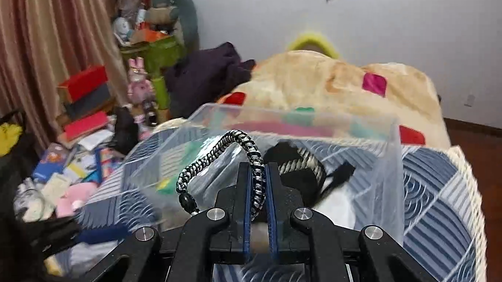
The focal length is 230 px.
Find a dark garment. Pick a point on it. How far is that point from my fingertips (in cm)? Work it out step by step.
Where the fingertips would meet: pixel (256, 178), depth ~ 12.9 cm
Dark garment: pixel (207, 74), depth ~ 73.6 cm
Forward = object depth - fingertip depth = 73.6 - 12.9 = 60.7 cm
Right of the fingertips ~ -16.0 cm
Down from the fingertips ~ -17.4 cm
Straight-line distance = sqrt(forward**2 + right**2 + down**2) = sqrt(60.7**2 + (-16.0)**2 + (-17.4)**2) = 65.1 cm
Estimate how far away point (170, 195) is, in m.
0.187
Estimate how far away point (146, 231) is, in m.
0.066
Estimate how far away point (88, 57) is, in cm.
140.2
